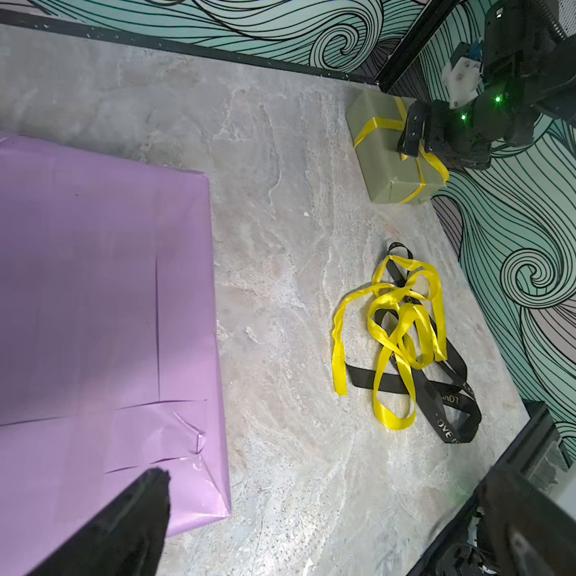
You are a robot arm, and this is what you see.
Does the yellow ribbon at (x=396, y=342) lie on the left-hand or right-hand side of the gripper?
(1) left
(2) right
(2)

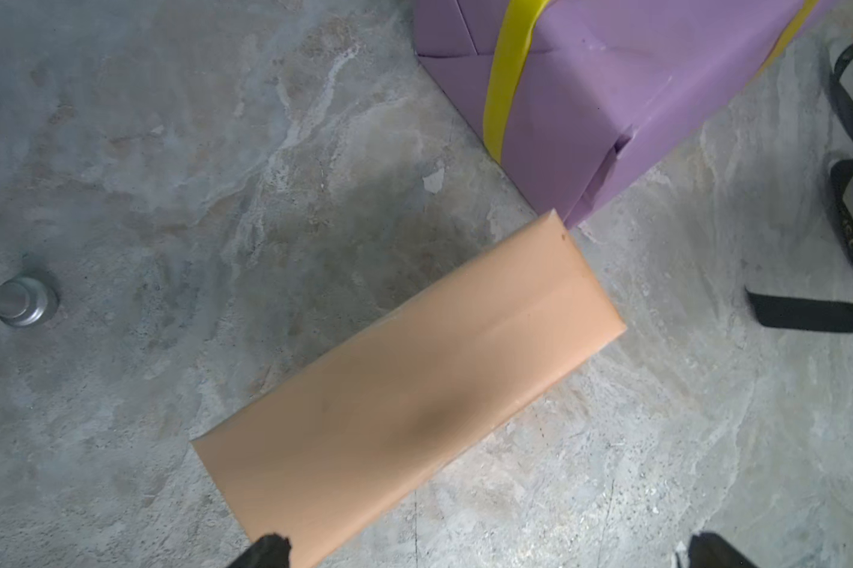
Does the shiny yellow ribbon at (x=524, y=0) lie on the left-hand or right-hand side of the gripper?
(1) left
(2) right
(2)

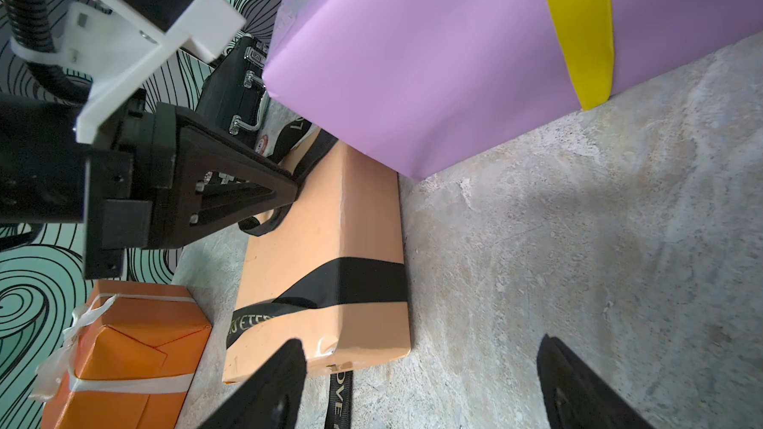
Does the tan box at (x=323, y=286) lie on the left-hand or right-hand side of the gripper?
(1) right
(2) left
(2)

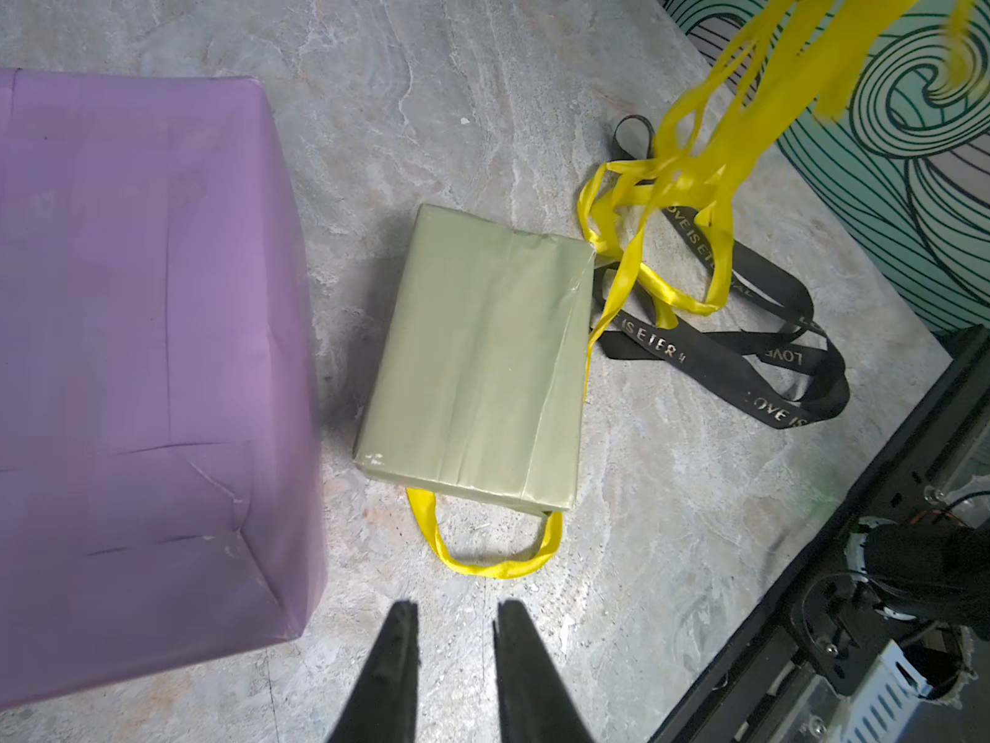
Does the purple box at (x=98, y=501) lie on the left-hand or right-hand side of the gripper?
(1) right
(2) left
(2)

